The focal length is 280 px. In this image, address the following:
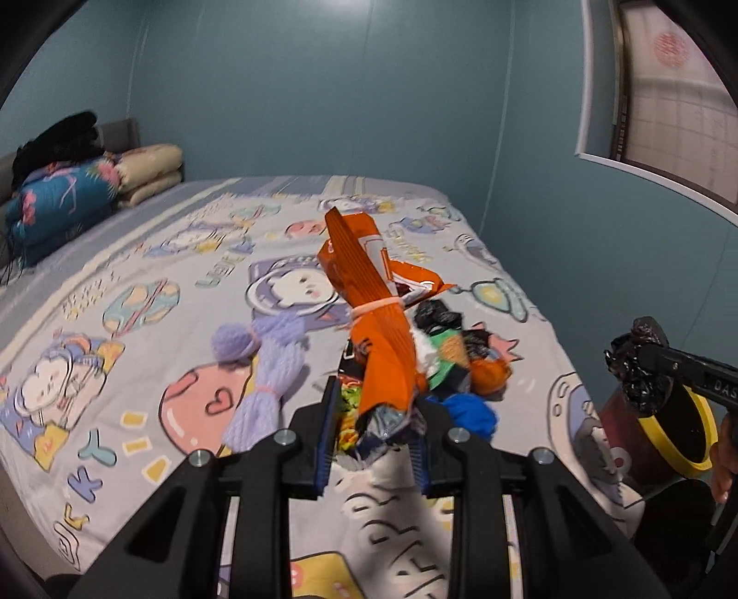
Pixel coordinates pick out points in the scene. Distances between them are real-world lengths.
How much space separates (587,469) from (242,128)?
6.733 feet

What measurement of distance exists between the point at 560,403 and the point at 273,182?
1.54m

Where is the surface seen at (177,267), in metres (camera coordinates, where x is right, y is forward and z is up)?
(-0.425, 0.518, 0.100)

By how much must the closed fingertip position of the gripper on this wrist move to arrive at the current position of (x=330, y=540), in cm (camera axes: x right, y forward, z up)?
(-3.0, 3.9, -14.5)

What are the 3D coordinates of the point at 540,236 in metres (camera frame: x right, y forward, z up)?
(0.724, 1.015, 0.327)

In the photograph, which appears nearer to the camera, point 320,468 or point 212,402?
point 320,468

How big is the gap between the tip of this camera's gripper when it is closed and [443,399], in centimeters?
20.8

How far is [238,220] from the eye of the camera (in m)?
0.78

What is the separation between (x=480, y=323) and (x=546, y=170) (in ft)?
3.20

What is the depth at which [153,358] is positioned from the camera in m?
0.31

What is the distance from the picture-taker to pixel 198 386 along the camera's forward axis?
0.945 feet

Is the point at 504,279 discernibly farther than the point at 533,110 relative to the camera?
No

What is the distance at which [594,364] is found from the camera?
0.65 m

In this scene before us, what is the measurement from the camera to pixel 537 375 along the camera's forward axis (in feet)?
1.14

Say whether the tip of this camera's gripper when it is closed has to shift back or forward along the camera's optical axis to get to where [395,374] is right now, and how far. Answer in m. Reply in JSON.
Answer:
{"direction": "back", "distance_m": 0.030}

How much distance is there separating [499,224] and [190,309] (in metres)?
1.54

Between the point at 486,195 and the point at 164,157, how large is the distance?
2041 millimetres

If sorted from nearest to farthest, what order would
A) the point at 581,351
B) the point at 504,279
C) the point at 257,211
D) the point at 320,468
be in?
the point at 320,468 → the point at 504,279 → the point at 581,351 → the point at 257,211

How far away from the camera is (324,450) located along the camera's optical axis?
7.4 centimetres

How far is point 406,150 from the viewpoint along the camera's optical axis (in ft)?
4.79

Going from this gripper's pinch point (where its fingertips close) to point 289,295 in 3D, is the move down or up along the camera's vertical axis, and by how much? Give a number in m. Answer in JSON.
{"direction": "up", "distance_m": 0.066}

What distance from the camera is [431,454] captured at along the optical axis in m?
0.07

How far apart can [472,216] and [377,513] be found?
1.79m

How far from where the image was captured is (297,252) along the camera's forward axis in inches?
23.84

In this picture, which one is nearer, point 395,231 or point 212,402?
point 212,402

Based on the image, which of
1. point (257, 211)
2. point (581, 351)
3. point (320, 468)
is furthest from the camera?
point (257, 211)

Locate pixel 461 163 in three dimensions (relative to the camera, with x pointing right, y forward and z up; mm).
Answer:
(553, 1475, 900)
